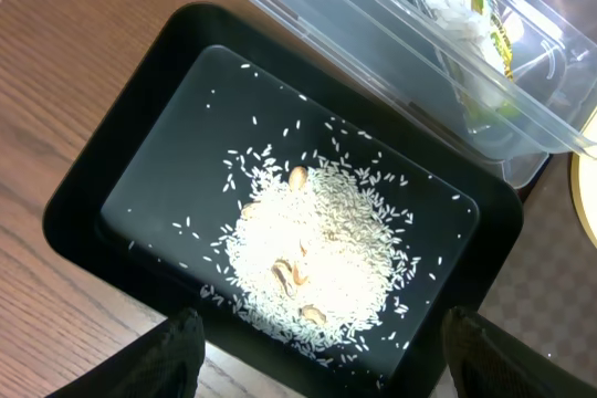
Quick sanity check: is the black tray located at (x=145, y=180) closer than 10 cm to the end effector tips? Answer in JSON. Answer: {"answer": false}
